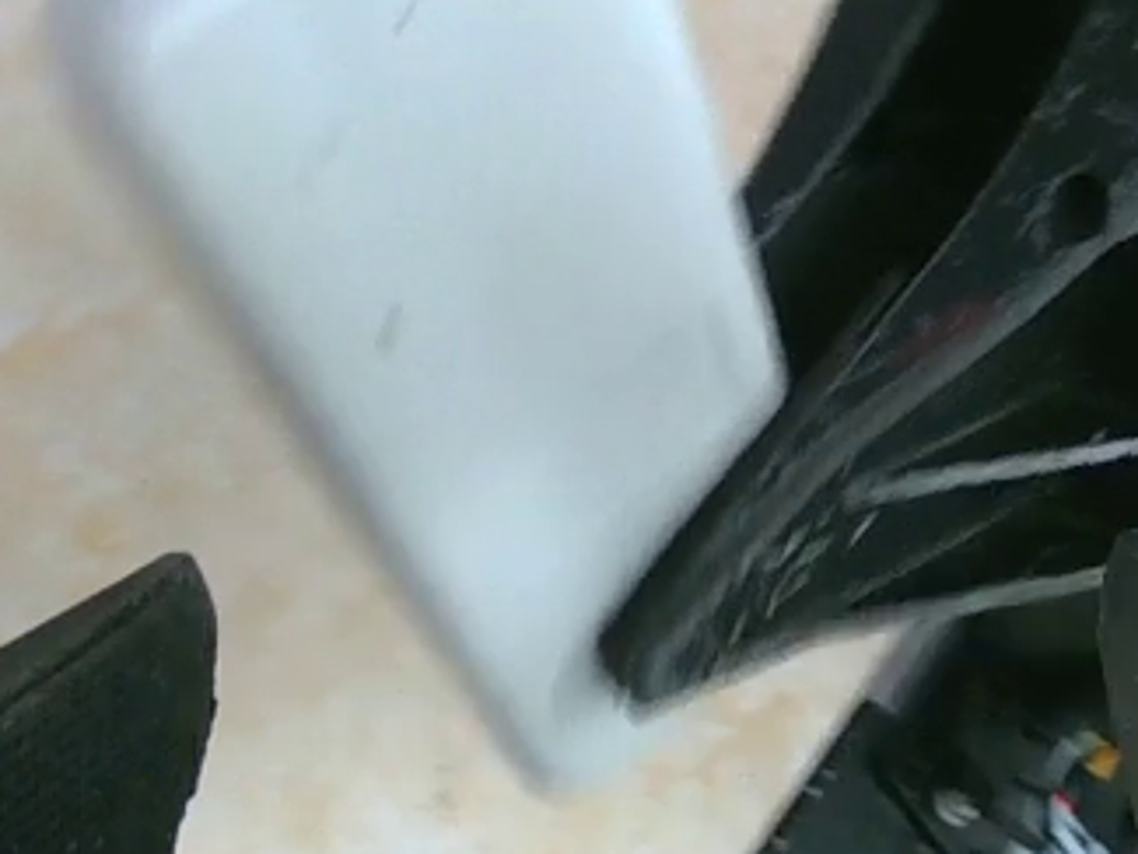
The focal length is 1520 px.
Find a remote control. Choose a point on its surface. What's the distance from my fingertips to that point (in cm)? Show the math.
Where the fingertips would meet: pixel (679, 579), depth ≈ 14.9 cm
Remote control: pixel (432, 208), depth ≈ 14.2 cm
Forward = object depth - fingertip depth = 14.2 - 14.9 = -0.7 cm
Right of the fingertips ≈ -2.3 cm
Down from the fingertips ≈ -3.6 cm
Straight-line distance = √(forward² + right² + down²) = √((-0.7)² + (-2.3)² + (-3.6)²) = 4.3 cm
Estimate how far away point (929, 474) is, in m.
0.194
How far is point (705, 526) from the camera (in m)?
0.187
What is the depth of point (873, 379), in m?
0.182
